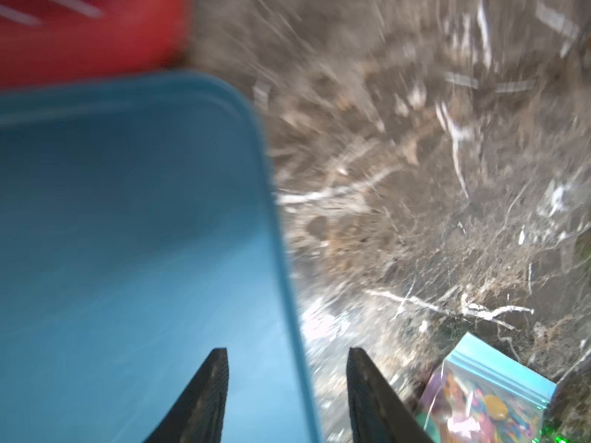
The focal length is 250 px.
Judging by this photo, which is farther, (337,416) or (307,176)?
(337,416)

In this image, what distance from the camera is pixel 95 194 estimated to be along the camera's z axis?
0.437ft

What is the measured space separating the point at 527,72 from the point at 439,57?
0.086 m

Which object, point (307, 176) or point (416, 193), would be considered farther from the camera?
point (416, 193)

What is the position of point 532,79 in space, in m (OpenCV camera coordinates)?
(0.196, -0.110, 0.213)

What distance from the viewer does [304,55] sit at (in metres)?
0.161

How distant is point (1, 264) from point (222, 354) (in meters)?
0.135

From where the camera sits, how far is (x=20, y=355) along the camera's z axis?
0.427 feet

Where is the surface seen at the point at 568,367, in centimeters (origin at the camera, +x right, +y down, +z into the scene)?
(27.1, 13.6, 25.6)

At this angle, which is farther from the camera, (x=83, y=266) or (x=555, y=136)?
(x=555, y=136)

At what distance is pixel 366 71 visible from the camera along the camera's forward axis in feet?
0.570

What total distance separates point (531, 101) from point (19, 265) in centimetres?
37.4

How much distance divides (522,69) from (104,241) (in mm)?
327

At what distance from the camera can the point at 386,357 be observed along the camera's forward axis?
0.199 m

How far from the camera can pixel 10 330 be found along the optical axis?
5.04 inches

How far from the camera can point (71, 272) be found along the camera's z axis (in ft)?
0.437

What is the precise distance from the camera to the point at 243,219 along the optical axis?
155 mm
